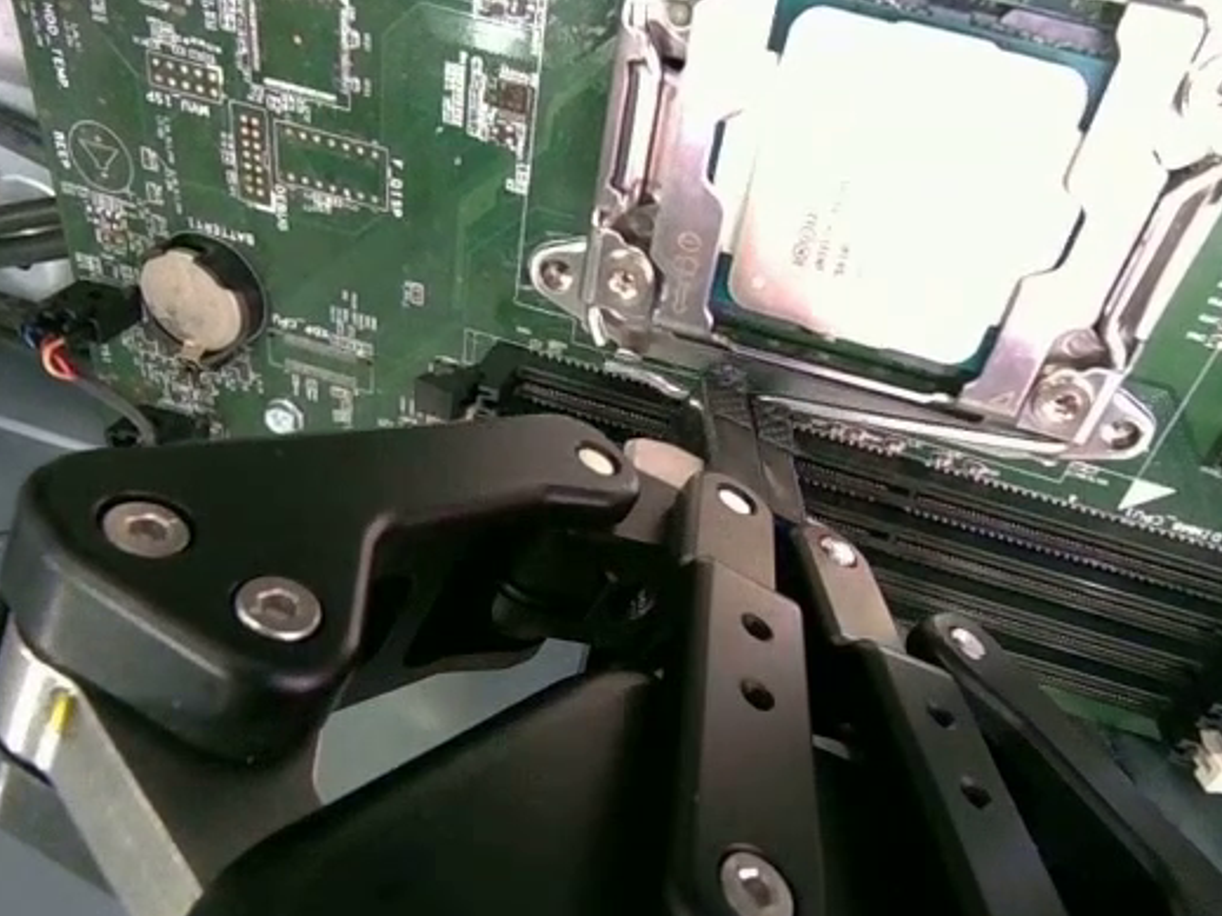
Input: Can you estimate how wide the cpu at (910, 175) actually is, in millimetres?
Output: 44
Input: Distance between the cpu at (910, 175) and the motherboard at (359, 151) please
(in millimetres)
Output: 87
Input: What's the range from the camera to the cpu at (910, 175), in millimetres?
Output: 125
